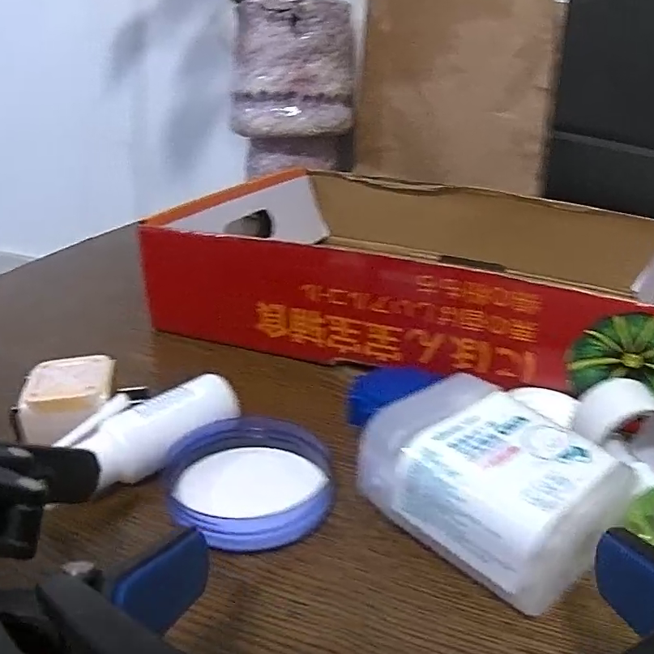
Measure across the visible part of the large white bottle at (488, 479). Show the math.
Real size ≈ 6.4 cm
Opposite edges: (438, 553), (536, 411)
Size in pixels = √((536 - 438)² + (553 - 411)²) = 173 px
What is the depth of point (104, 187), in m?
0.855
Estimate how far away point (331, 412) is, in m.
0.301
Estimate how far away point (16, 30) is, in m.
0.783
